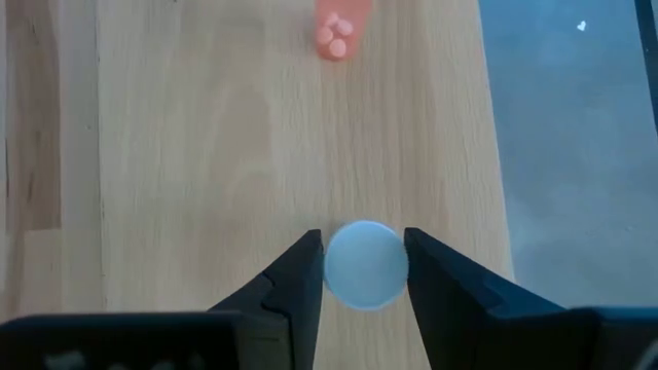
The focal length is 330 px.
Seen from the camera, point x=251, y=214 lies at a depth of 157 millimetres.
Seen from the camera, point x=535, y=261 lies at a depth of 1208 millimetres.
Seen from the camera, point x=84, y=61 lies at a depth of 297 millimetres.
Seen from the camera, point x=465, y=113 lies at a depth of 170 millimetres.
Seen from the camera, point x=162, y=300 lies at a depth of 151 millimetres.
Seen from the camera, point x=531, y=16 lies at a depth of 1284 millimetres.
